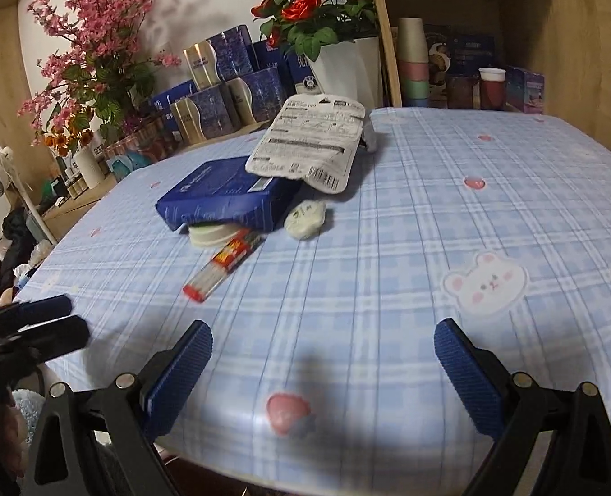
Prompt: The spot at pixel (414, 338) is how far from the camera?
Response: 5.8 inches.

Prompt: Taking 18 inches as the threshold, is the red wrapper stick near (222, 263) beyond it from the camera?
Response: No.

Prompt: I want to know how far the spot at pixel (440, 161) is from the camera.
Response: 11.8 inches.

Prompt: Can you tell how far the small white wad near (306, 218) is from the camera?
Response: 9.5 inches.

Prompt: Pick the farther one: the spot at pixel (431, 360) or the blue box near (229, 193).
Response: The blue box near (229, 193).

Prompt: I need to know if the white printed packet near (310, 137) is closer than 5 inches to the camera.
Response: No.

Prompt: What's the camera's distance to the spot at pixel (117, 124)?
Response: 35.2 inches.

